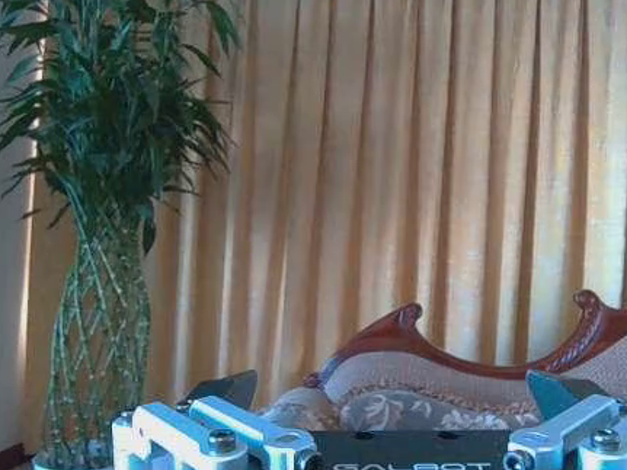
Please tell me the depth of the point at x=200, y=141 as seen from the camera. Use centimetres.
Approximately 222 cm.

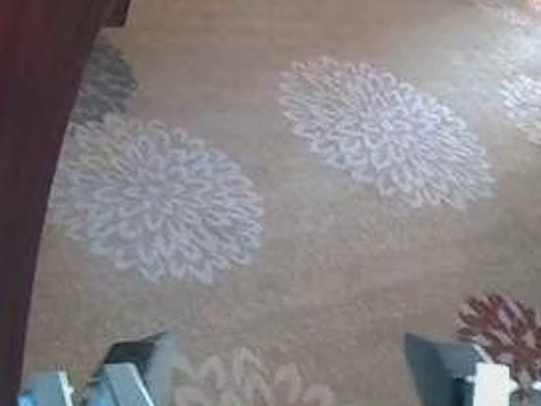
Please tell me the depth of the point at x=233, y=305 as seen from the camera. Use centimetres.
Approximately 100 cm.

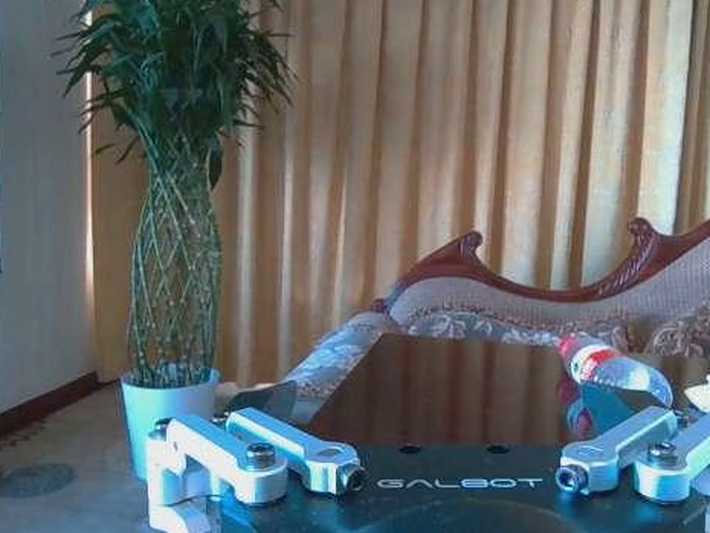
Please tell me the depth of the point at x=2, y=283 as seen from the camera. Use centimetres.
Approximately 247 cm.

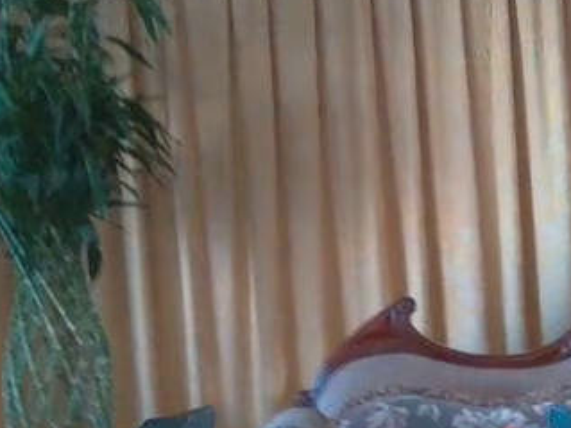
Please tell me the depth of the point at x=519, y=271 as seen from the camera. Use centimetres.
Approximately 248 cm.

